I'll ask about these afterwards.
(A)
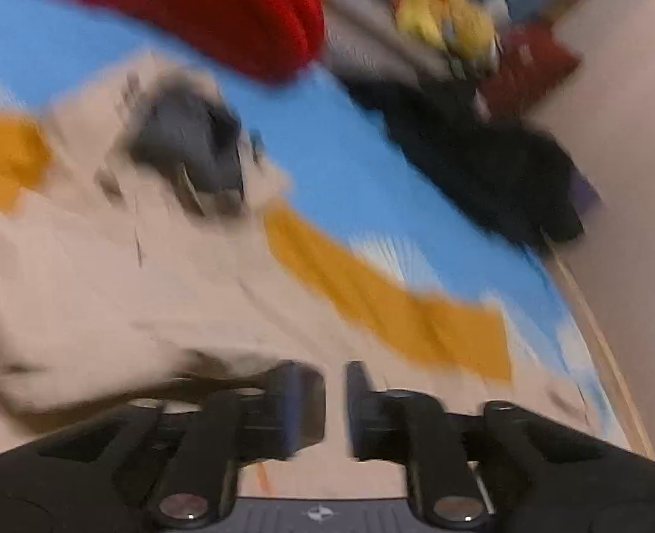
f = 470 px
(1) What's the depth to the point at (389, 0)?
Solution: Approximately 1687 mm
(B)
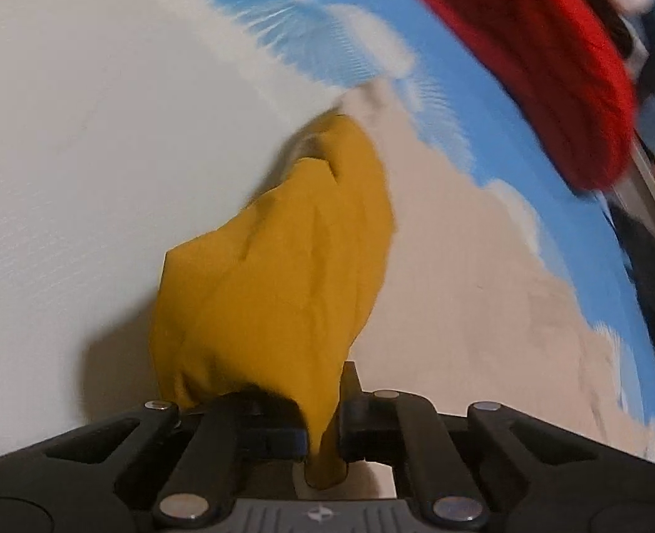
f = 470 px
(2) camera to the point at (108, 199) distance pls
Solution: Approximately 246 mm
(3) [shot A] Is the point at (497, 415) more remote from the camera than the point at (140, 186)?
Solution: No
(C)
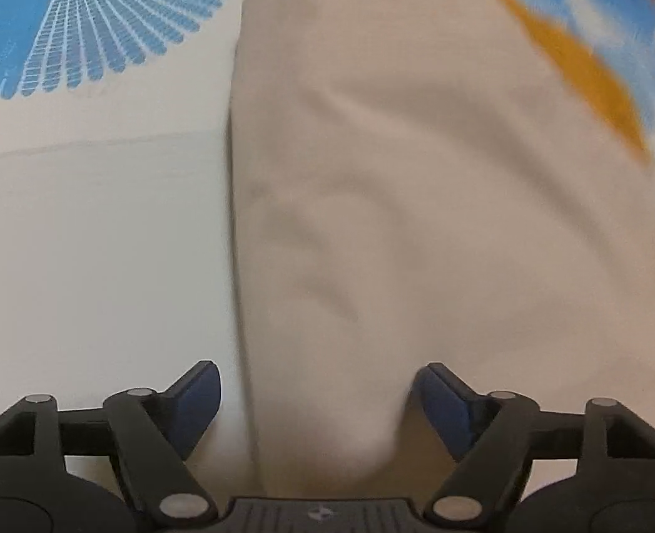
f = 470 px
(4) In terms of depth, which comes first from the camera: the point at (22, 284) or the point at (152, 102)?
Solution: The point at (22, 284)
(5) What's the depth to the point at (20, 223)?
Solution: Approximately 191 mm
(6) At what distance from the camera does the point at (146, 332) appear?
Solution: Approximately 196 mm
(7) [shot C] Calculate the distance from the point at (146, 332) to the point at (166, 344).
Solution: Approximately 10 mm
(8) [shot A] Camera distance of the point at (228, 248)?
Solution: Approximately 441 mm
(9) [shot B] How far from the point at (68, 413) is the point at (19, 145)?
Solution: Approximately 151 mm
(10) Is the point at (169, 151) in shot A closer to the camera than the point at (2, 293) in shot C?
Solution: No
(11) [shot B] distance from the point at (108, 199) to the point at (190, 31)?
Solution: Approximately 185 mm
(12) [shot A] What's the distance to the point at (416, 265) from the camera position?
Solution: Approximately 703 mm
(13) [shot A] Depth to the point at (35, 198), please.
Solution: Approximately 322 mm
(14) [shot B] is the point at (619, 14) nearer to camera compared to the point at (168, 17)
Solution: No
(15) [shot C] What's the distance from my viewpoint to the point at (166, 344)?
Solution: Approximately 197 mm
